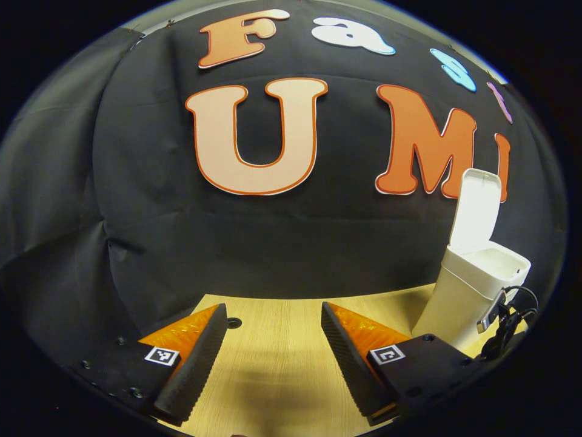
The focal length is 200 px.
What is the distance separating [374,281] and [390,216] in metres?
0.270

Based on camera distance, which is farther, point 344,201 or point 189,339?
point 344,201

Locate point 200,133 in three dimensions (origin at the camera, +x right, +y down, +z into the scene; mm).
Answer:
(-206, -227, 377)

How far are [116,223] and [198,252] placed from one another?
10.33 inches

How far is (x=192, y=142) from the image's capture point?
15.66 inches

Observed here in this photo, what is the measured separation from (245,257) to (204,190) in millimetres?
239

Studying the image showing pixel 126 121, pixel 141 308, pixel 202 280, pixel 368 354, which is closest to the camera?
pixel 368 354

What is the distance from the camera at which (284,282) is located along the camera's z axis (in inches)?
22.84

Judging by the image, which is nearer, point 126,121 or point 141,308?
point 126,121

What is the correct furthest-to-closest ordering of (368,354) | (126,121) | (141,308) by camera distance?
(141,308), (126,121), (368,354)

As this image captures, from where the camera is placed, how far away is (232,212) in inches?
18.42

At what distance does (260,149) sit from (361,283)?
21.39 inches

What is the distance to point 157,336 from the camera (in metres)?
0.074

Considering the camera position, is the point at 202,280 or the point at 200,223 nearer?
the point at 200,223

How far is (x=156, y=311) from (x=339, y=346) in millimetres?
602

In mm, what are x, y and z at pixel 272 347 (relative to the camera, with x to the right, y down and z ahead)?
(-42, 410, 431)

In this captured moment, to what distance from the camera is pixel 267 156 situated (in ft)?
1.342

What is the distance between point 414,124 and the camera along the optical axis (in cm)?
34.8

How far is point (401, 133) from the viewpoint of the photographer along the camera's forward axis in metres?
0.365

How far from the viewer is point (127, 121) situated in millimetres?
281

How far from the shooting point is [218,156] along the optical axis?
15.89 inches

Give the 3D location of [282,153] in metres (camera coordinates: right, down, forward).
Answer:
(-0.017, -0.160, 0.402)

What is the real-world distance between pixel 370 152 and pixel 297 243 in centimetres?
31.7
